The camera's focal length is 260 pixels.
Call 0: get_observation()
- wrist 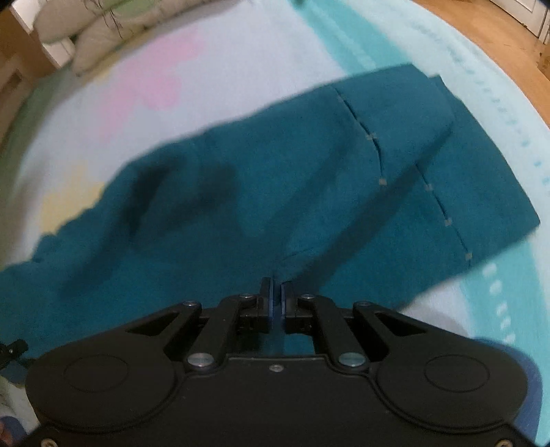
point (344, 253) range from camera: 16.1 centimeters.
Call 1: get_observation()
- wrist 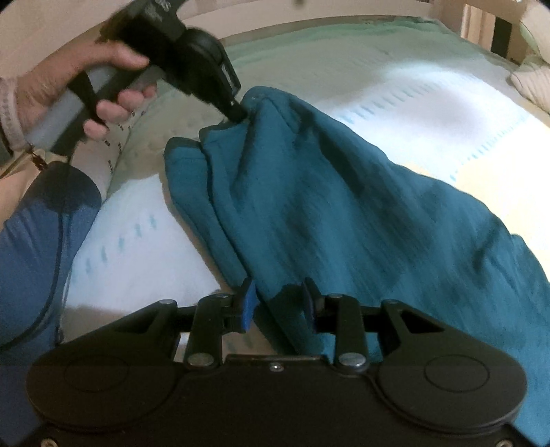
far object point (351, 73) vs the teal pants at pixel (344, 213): Point (351, 73).
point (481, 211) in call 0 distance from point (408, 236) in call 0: 7.5 centimeters.
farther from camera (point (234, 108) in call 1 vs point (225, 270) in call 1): Point (234, 108) in call 1.
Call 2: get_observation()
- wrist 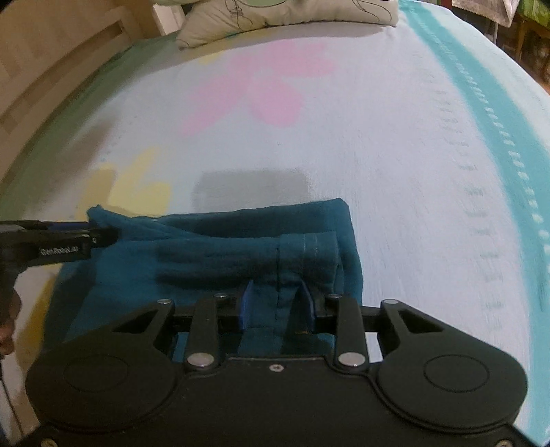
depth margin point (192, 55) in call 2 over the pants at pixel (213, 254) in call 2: 35.8 centimeters.
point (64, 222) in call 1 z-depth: 21.4 centimeters.
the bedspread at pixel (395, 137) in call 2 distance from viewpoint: 21.4 centimeters.
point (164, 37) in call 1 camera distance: 13.3 centimeters.
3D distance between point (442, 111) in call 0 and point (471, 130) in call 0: 3.4 centimeters.
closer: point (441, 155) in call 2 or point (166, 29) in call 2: Point (441, 155) in call 2.
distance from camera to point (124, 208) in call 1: 27.5 centimeters.
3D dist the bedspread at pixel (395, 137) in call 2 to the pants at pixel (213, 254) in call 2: 19.1 centimeters.
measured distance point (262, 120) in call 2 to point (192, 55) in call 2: 45.0 centimeters.
